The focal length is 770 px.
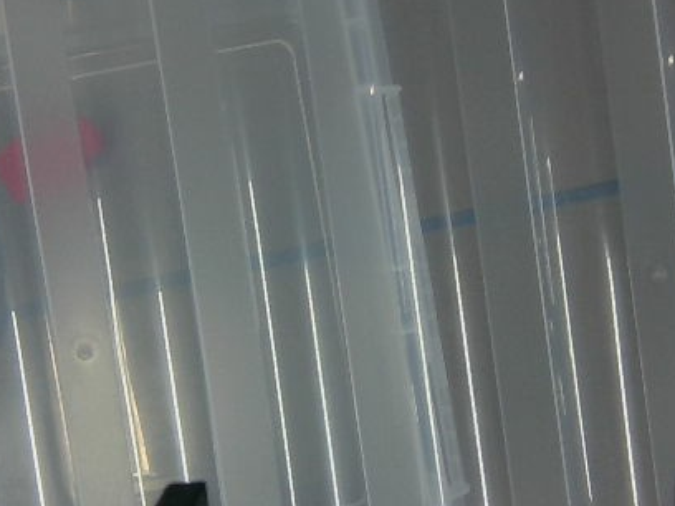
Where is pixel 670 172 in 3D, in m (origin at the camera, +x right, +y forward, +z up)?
(0.218, 0.491, 0.052)

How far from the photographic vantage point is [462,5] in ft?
1.603

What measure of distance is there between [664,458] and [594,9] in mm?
301

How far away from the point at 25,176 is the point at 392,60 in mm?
236

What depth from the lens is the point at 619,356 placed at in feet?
1.651

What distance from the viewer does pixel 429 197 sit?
50.0 centimetres

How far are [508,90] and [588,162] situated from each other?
0.071 m

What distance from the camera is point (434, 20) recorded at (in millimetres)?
490

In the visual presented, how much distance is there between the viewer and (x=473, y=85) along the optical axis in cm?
49.3

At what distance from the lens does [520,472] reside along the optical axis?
1.683 feet

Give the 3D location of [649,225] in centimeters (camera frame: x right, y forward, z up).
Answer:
(20.5, 49.5, 1.8)

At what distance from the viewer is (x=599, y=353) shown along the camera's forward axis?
0.504m

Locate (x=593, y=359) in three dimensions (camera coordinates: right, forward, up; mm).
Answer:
(169, 504, -71)

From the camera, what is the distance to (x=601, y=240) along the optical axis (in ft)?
1.632

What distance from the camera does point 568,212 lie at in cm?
49.7

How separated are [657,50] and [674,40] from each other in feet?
0.041

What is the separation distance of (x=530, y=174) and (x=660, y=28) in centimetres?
12.7

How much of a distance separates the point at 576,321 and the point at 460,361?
0.081 m
